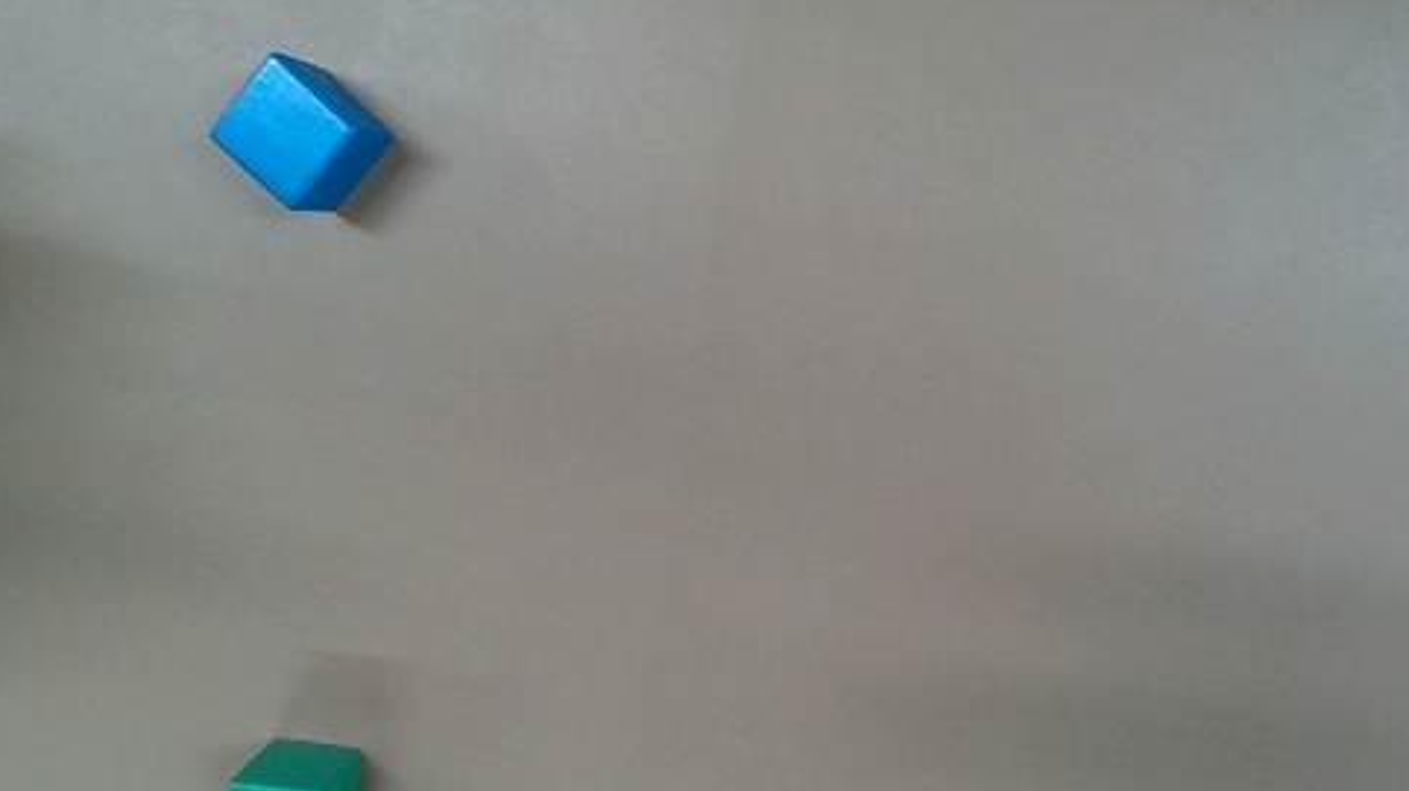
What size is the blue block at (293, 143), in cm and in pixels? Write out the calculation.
Real size ≈ 5.7 cm
Edges: (259, 183), (342, 88)
Apparent size = sqrt((342 - 259)^2 + (183 - 88)^2) = 126 px
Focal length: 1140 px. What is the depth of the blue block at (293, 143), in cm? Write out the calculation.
Depth = focal length * real size / apparent size = 1140 * 5.7 / 126 = 51.6 cm
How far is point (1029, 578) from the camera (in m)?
0.57
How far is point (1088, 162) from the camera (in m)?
0.53
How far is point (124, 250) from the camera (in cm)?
56.0
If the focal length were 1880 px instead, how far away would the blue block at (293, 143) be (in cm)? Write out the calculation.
Depth = focal length * real size / apparent size = 1880 * 5.7 / 126 = 85.0 cm
